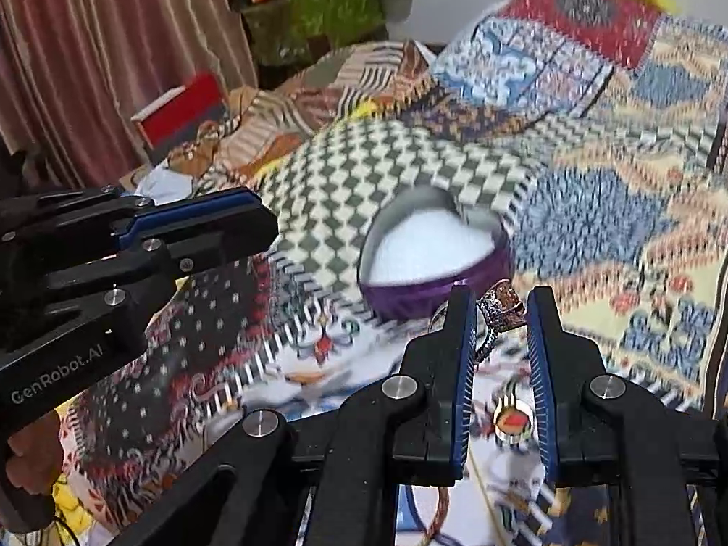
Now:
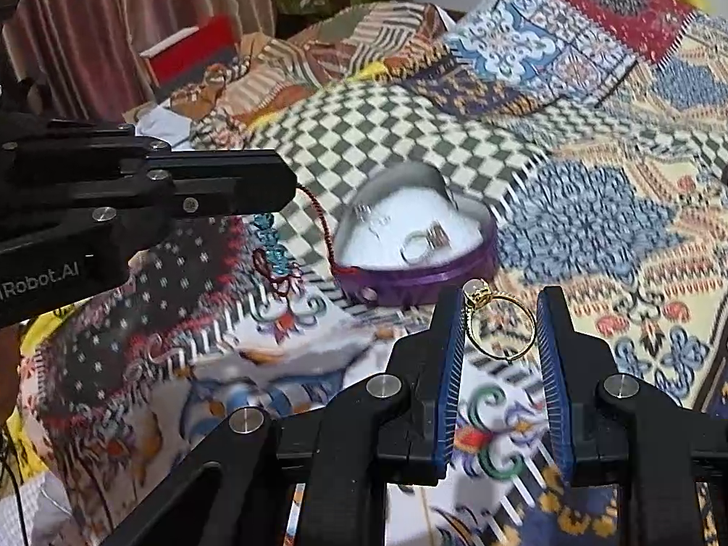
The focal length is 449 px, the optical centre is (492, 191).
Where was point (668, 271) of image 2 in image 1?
[668, 251]
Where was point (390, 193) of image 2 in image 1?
[404, 218]
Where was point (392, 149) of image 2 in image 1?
[399, 177]
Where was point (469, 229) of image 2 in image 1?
[482, 240]
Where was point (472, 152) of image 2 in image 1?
[474, 171]
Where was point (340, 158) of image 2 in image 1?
[351, 192]
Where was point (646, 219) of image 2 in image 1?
[642, 210]
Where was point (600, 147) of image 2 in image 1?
[590, 153]
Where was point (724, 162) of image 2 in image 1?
[707, 150]
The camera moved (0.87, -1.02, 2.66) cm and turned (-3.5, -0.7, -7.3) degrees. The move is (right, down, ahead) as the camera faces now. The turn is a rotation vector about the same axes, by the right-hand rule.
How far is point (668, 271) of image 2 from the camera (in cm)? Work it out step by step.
Match in image 1: (668, 251)
Lens distortion: too large to triangulate
Depth: about 23.3 cm
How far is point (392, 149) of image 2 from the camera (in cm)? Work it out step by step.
Match in image 1: (399, 177)
Lens distortion: small
Without the rotation = (399, 177) rotated by (3.5, 0.7, 7.3) degrees = (409, 138)
Parallax in x = 409 - 392 = 17 px
Pixels from centre = 409 - 492 = -83 px
Depth = (focal length * move right - pixels from centre * move ahead) / parallax = (449 * 0.87 - (-83) * 2.66) / 17 = (390.63 - (-220.78)) / 17 = 611.41 / 17 = 36.0 cm
